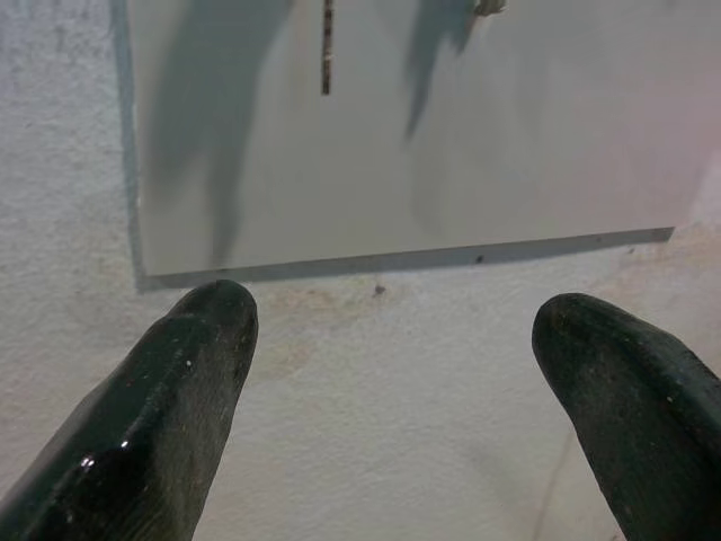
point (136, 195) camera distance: 140 millimetres
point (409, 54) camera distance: 153 millimetres
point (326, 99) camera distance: 149 millimetres
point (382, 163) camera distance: 166 millimetres
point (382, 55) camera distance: 150 millimetres
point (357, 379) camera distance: 212 millimetres
